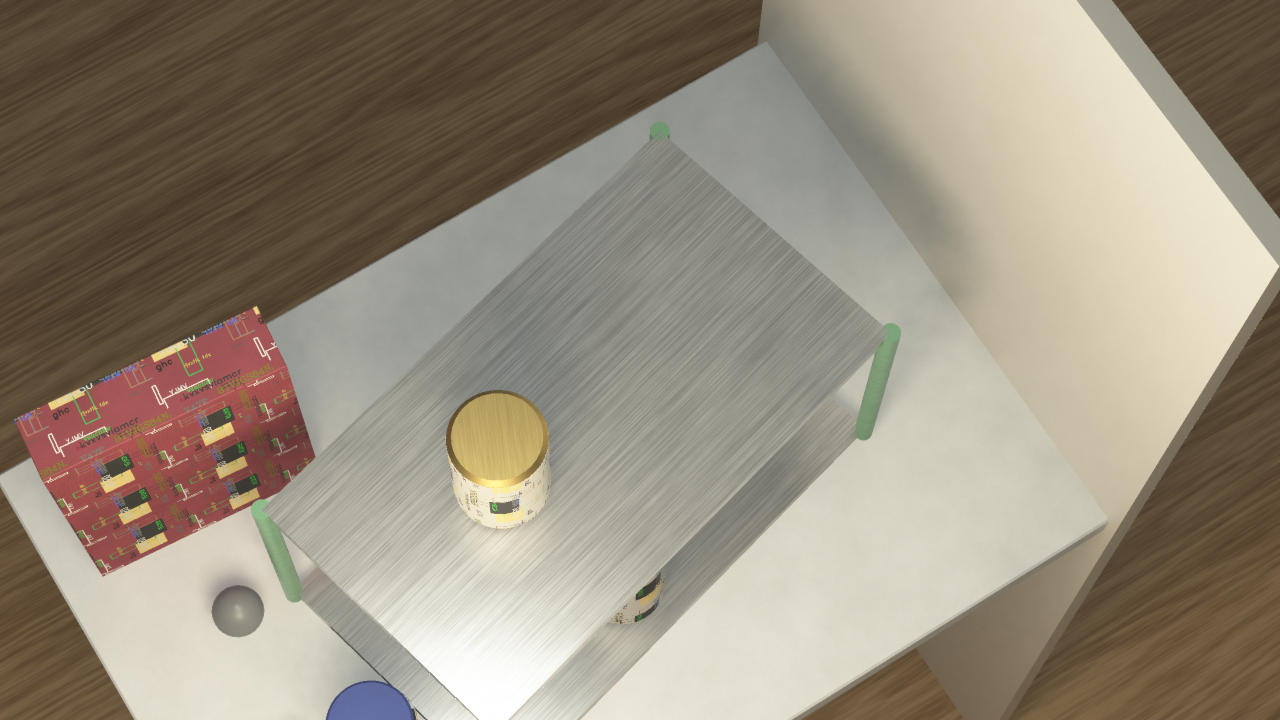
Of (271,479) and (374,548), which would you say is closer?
(374,548)

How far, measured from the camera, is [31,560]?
10.407 feet

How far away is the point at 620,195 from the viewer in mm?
2144

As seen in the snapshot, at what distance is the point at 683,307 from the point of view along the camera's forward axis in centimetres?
211.3

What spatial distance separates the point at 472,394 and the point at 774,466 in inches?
13.12

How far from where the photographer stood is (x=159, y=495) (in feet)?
7.137

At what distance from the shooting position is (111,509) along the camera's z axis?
215.1cm

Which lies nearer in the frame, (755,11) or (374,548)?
(374,548)

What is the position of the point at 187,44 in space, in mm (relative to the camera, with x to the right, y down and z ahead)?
(-562, -392, 3403)

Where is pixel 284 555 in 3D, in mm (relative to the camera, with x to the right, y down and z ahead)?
(-279, 154, 2151)

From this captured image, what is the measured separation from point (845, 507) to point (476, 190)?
1146 millimetres

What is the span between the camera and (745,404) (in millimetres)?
2086

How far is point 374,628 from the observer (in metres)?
2.254

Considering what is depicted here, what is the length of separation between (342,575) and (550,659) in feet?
0.550

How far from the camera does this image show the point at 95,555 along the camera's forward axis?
2225 millimetres

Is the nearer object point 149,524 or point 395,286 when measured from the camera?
point 149,524

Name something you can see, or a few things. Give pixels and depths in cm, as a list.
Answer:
- ball (237,611): 222.7 cm

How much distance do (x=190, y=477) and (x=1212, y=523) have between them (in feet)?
4.790
